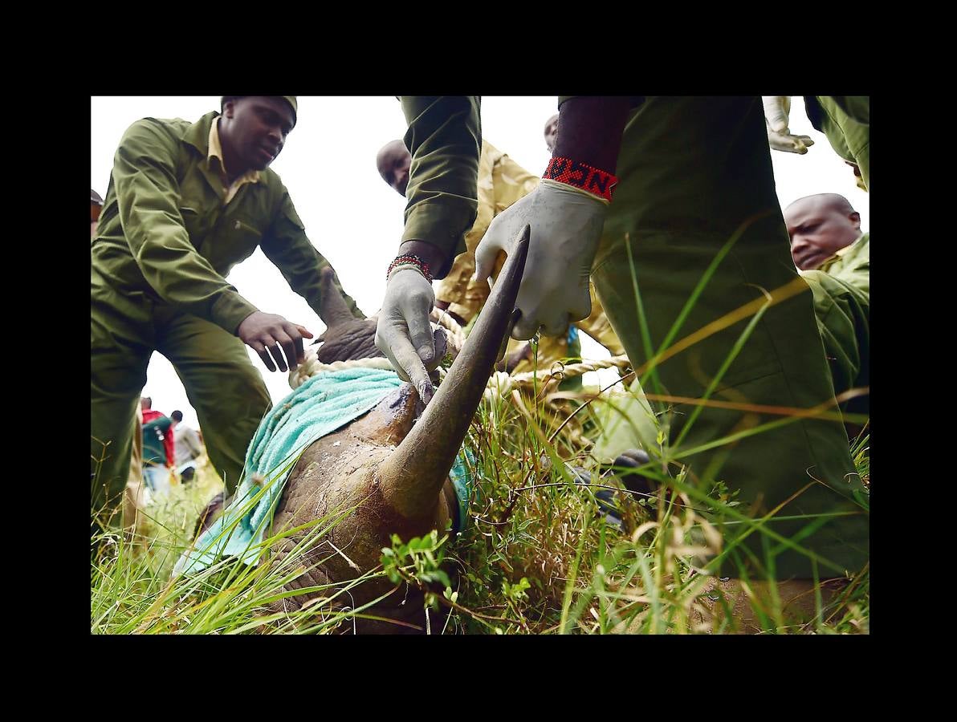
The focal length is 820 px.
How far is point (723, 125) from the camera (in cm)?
103.8
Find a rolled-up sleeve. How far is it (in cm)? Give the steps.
Position in the image: (441, 170)
Endpoints: (439, 277), (443, 95)
Apparent size = sqrt((443 - 439)^2 + (277 - 95)^2) = 182 px
True size: about 30.1 cm
Distance from the camera = focal length * true size / apparent size = 820 * 30.1 / 182 = 135.6 cm
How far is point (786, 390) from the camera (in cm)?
99.9
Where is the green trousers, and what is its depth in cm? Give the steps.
Position in the image: (776, 358)
Endpoints: (653, 98), (807, 576)
Apparent size = sqrt((807 - 653)^2 + (576 - 98)^2) = 502 px
True size: about 62.4 cm
Distance from the camera = focal length * true size / apparent size = 820 * 62.4 / 502 = 101.9 cm
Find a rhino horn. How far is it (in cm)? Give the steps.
Position in the image: (453, 401)
Endpoints: (401, 513), (527, 225)
Apparent size = sqrt((527 - 401)^2 + (513 - 225)^2) = 314 px
True size: about 35.7 cm
Distance from the camera = focal length * true size / apparent size = 820 * 35.7 / 314 = 93.2 cm
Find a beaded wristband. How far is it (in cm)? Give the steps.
Position in the image: (581, 177)
Endpoints: (548, 165), (613, 188)
Apparent size = sqrt((613 - 548)^2 + (188 - 165)^2) = 69 px
True size: about 8.2 cm
Distance from the camera = focal length * true size / apparent size = 820 * 8.2 / 69 = 97.4 cm
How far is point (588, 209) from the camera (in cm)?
98.3
